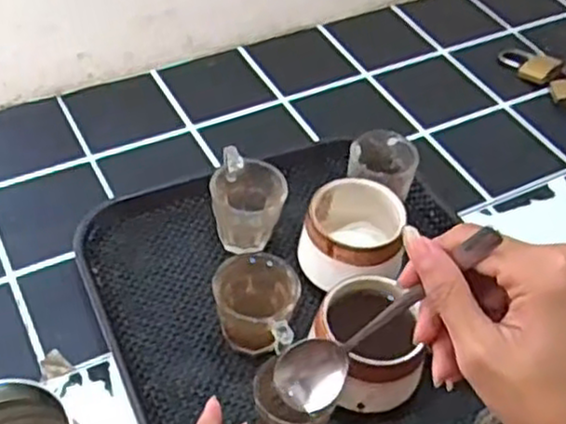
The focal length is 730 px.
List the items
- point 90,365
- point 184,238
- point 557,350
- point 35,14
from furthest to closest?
point 35,14, point 184,238, point 90,365, point 557,350

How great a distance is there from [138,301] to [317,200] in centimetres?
15.5

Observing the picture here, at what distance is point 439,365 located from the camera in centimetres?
35.7

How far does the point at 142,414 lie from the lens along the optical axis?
465mm

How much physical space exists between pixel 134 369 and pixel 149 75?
1.115ft

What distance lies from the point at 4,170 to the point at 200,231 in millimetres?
187

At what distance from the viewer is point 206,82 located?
71.7cm

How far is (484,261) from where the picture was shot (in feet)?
1.066

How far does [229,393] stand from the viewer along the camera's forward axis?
49.5 cm

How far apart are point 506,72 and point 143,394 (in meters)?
0.501

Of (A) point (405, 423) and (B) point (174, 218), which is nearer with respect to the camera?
(A) point (405, 423)

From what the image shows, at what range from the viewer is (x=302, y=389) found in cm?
43.0

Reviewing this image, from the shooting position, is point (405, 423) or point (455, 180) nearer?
point (405, 423)

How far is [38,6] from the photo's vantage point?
6.076 ft

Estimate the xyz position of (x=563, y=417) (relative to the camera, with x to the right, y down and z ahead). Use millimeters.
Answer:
(115, 84, 304)

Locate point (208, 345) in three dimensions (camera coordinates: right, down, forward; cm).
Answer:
(-5.4, 9.6, 51.8)

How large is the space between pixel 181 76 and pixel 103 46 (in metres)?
1.372

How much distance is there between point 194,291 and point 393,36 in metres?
0.396

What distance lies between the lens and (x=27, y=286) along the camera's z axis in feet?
1.791

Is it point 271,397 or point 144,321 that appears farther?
point 144,321

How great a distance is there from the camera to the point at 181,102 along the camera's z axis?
69.6 cm

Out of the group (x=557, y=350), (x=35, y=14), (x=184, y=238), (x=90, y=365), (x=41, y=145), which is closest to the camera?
(x=557, y=350)

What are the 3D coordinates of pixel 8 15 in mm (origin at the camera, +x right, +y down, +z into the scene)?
(-698, -501, 1820)
